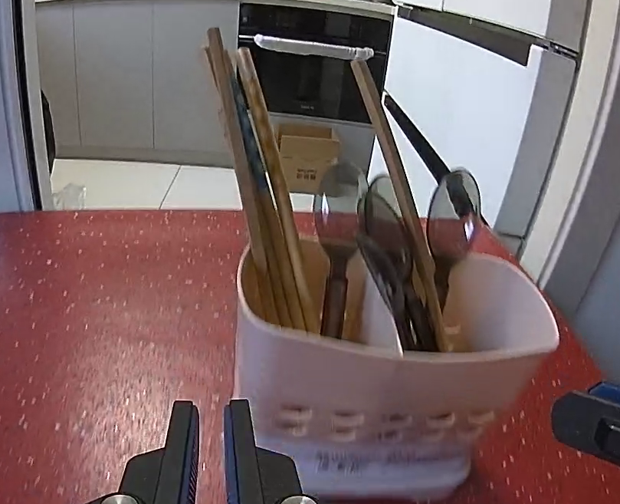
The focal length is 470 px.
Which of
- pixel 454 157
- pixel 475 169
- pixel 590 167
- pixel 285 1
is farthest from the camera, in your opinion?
pixel 285 1

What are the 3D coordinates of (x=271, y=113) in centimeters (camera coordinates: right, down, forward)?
(-14.2, -57.1, 189.1)

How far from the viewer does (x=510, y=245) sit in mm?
659

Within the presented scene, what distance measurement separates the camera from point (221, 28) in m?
1.691

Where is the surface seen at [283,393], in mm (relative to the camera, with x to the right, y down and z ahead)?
(-10, 61, 199)

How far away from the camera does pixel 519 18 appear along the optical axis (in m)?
0.565

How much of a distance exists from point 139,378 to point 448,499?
8.94 inches

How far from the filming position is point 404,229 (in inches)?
9.50

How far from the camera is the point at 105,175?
5.994 feet

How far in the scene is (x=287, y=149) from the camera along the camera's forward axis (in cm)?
179.1

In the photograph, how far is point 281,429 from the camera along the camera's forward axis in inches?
8.49

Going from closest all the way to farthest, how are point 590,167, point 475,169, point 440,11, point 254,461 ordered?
point 254,461 → point 590,167 → point 475,169 → point 440,11

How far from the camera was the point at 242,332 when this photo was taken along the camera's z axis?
0.192 meters

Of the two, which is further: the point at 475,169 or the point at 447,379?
the point at 475,169

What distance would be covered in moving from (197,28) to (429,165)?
1215mm

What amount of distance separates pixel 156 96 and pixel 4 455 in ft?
5.992

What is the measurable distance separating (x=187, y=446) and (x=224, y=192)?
1773 mm

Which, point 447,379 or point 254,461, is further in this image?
point 447,379

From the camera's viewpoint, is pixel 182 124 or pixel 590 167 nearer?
pixel 590 167

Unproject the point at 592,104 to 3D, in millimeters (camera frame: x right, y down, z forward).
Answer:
(307, -158, 421)

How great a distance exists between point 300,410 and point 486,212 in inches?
22.07

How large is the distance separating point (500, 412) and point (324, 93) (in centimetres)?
178.8

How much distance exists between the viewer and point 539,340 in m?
0.219
